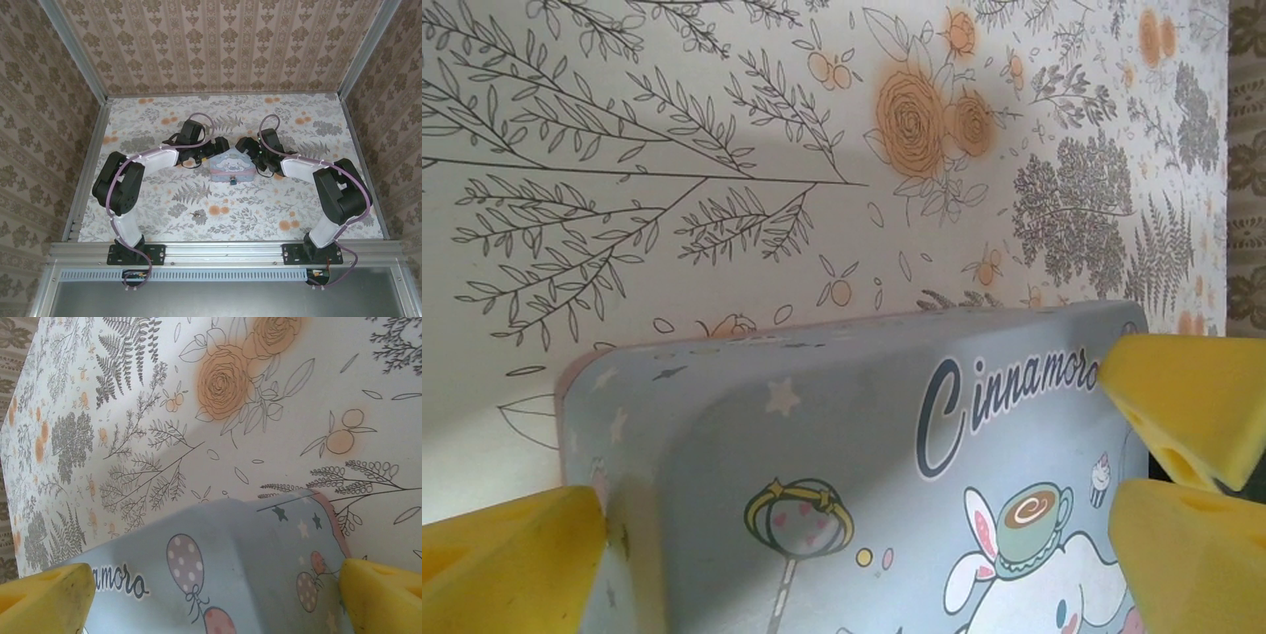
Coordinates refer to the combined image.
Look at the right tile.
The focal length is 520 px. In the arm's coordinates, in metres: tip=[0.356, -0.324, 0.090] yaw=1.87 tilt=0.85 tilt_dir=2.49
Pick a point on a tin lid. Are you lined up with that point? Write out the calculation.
Tin lid: pixel (858, 436)
Going straight down, the gripper lands at: (858, 505)
Gap right in the picture ~ -0.003 m
Gap up in the picture ~ 0.014 m
Picture right, in the arm's axes = (cos(yaw), sin(yaw)) = (cos(1.87), sin(1.87)) = (-0.295, 0.956)
Picture up, in the arm's axes = (-sin(yaw), cos(yaw)) = (-0.956, -0.295)
Move = gap right * picture right + gap up * picture up = -0.003 * (-0.295, 0.956) + 0.014 * (-0.956, -0.295) = (-0.012, -0.007) m
New position = tip + move = (0.356, -0.324) + (-0.012, -0.007) = (0.344, -0.331) m
Distance to move = sqrt((-0.012)**2 + (-0.007)**2) = 0.014 m
Lined up (within 0.02 m)? 0.014 < 0.02, so yes
